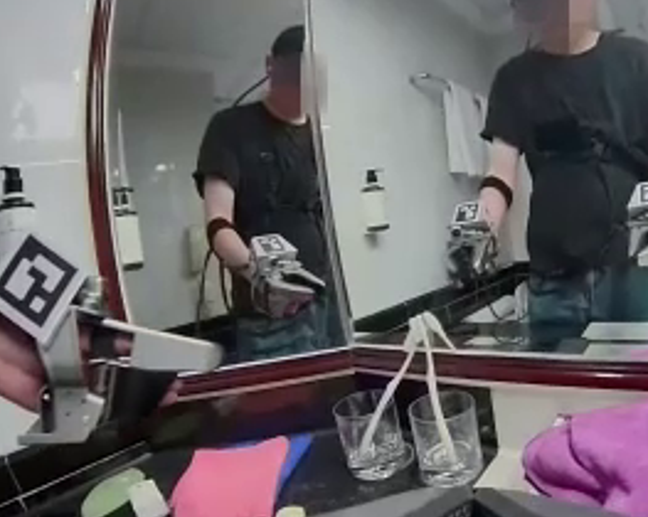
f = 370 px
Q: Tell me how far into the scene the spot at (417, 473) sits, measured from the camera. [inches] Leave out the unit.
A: 15.8
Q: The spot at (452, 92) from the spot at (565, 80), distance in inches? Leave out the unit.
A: 22.6
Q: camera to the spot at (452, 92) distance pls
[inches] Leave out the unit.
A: 51.3
